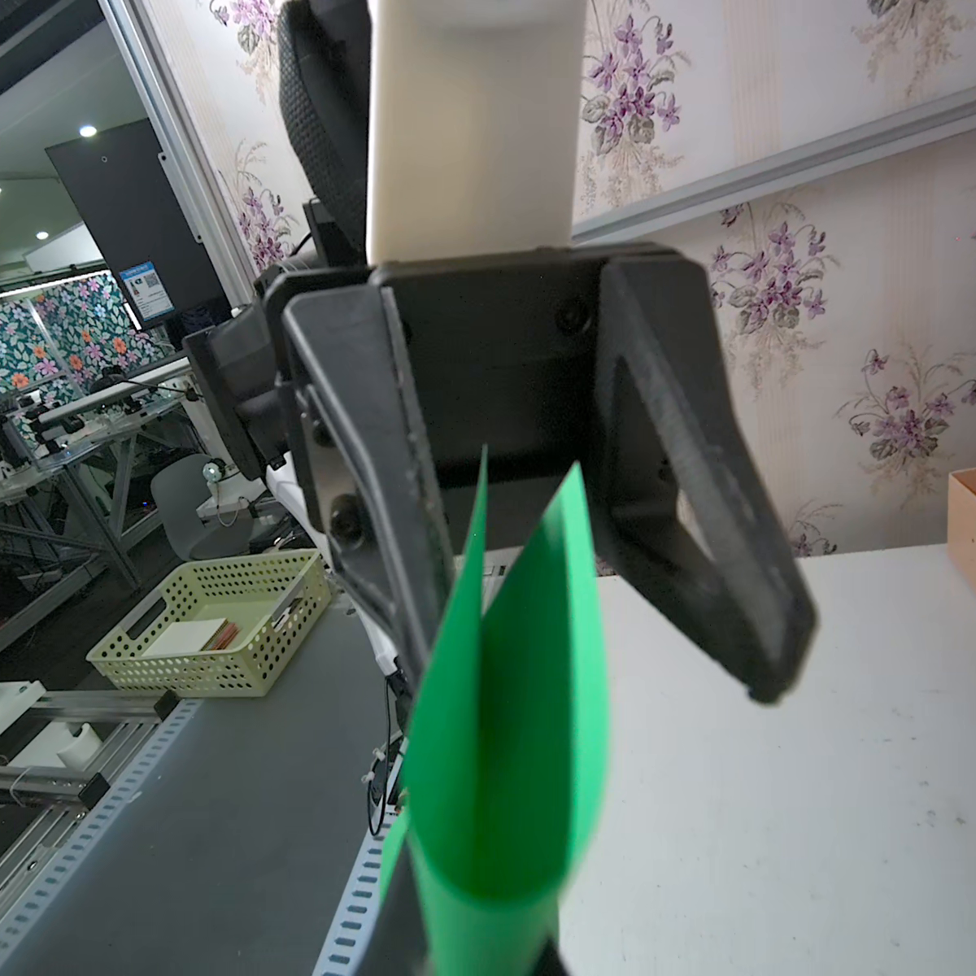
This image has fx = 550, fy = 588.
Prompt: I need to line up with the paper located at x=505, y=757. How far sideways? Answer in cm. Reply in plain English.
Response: Probably 0.7 cm to the right.

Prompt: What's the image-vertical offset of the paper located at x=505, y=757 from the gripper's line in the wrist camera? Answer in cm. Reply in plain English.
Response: Should be 2.4 cm up.

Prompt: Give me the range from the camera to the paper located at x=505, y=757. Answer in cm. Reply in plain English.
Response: I'd estimate 7.4 cm.

